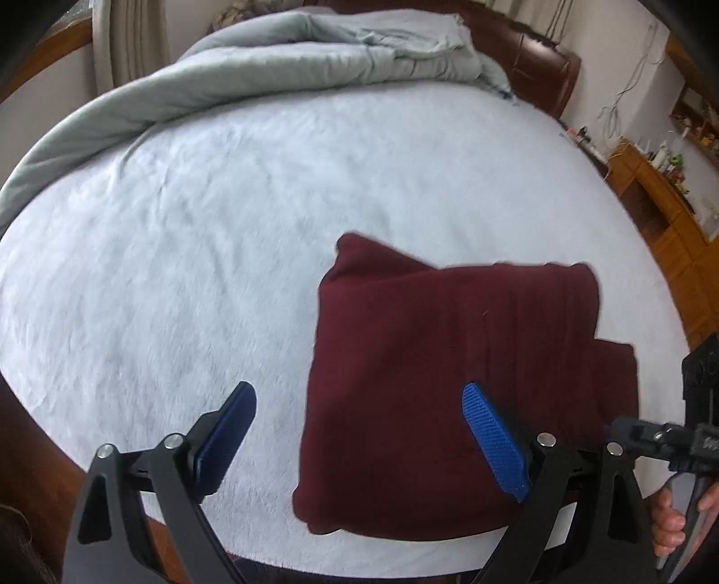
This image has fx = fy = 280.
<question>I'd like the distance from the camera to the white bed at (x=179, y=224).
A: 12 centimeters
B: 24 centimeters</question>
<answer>B: 24 centimeters</answer>
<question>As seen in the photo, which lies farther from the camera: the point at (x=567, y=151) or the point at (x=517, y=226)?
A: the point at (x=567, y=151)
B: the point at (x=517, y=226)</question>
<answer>A: the point at (x=567, y=151)</answer>
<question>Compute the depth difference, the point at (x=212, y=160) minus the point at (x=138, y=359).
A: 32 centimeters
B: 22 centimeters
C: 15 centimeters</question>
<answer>C: 15 centimeters</answer>
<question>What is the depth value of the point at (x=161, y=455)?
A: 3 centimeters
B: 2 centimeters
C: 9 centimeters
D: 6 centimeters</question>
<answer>D: 6 centimeters</answer>
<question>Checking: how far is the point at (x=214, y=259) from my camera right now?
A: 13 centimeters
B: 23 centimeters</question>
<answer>B: 23 centimeters</answer>
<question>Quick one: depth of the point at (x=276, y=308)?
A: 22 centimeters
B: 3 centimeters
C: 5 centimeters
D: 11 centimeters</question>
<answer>A: 22 centimeters</answer>
